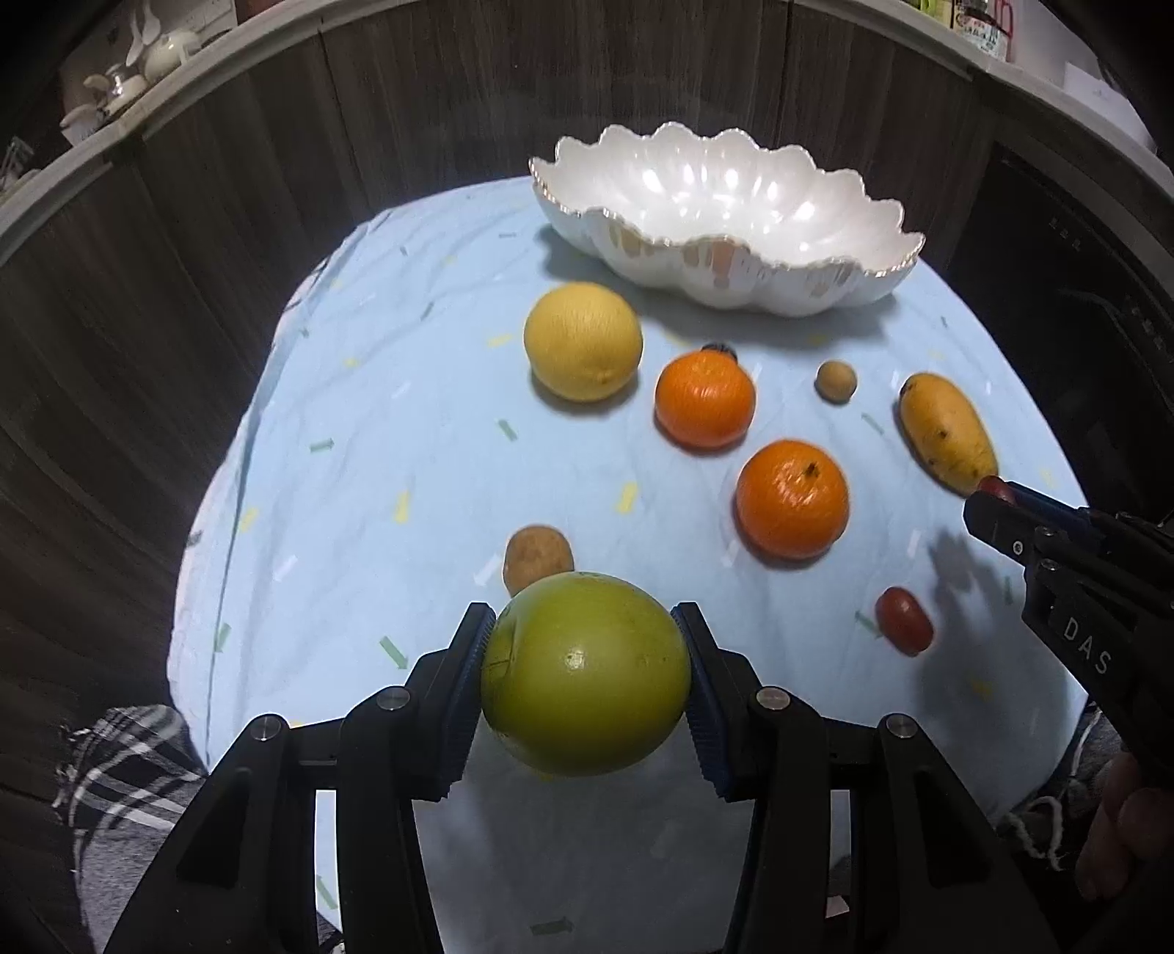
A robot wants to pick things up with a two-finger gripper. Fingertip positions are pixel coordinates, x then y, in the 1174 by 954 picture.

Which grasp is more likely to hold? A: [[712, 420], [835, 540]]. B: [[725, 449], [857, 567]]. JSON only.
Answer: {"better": "B", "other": "blocked"}

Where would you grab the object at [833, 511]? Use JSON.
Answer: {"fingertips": [[718, 465], [853, 563]]}

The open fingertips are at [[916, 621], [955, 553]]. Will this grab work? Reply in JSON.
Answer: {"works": false, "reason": "finger_hits_object"}

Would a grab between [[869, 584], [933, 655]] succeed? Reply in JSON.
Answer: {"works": true}

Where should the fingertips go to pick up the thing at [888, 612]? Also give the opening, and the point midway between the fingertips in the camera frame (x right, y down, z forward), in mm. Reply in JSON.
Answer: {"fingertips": [[878, 656], [919, 593]], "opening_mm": 39, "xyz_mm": [131, 51, 146]}

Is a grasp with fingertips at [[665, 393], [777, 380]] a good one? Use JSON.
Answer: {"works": false, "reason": "finger_hits_object"}

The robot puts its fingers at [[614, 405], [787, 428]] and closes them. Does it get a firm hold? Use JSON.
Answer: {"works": false, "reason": "blocked"}

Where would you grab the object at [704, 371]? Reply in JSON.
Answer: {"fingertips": [[643, 426], [763, 405]]}

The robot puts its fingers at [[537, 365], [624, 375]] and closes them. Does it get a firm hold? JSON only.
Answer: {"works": false, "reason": "too_narrow"}

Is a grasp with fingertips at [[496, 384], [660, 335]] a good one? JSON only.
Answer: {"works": true}

